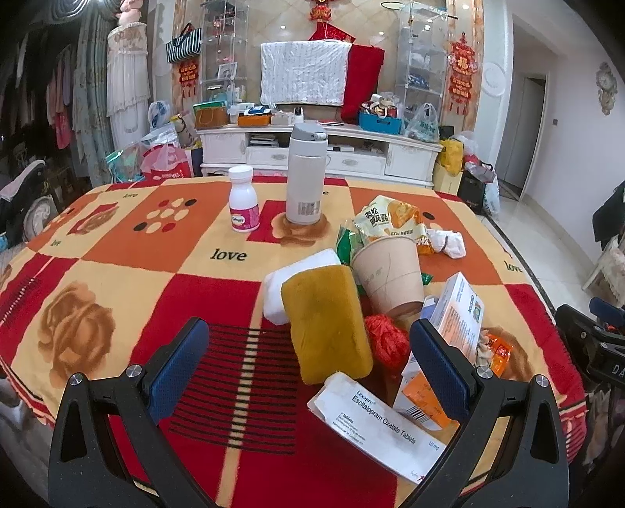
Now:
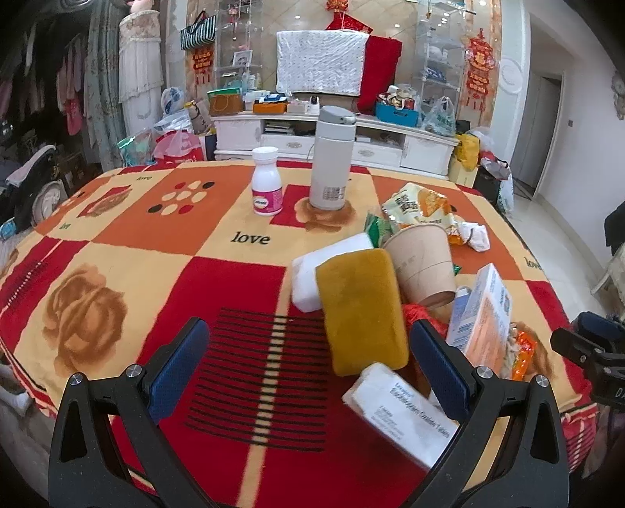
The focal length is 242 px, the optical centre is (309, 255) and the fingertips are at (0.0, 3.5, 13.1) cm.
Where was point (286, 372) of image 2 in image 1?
[259, 381]
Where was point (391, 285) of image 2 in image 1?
[351, 299]
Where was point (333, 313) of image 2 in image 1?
[298, 326]
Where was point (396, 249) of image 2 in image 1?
[364, 262]
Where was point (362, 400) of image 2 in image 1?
[323, 407]
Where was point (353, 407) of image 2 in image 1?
[316, 414]
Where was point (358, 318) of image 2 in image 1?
[320, 331]
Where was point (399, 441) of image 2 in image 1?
[361, 445]
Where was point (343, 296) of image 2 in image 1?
[306, 310]
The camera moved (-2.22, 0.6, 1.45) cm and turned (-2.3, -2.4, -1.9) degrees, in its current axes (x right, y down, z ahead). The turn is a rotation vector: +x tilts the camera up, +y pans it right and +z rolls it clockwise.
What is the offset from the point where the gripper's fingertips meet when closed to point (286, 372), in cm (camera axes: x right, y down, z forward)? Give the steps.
In image 1: (259, 381)
Lens distortion: too large to triangulate
Estimated depth ~ 19.3 cm
Right of the camera ~ -2.0 cm
Down from the camera ~ 10.3 cm
From the fingertips = (right, down, depth) - fingertips = (-2.0, 10.3, 19.3) - (0.0, 3.5, 13.1) = (-2.0, 6.8, 6.2) cm
Would closing now pinch that exact spot? no
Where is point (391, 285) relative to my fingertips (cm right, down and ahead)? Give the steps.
In image 1: (351, 299)
Lens distortion: too large to triangulate
Estimated depth ~ 17.4 cm
Right of the camera ~ 6.2 cm
Down from the camera ~ 2.3 cm
From the fingertips = (right, down, depth) - fingertips = (6.2, 2.3, 17.4) - (0.0, 3.5, 13.1) = (6.2, -1.2, 4.3) cm
Would closing now pinch that exact spot? no
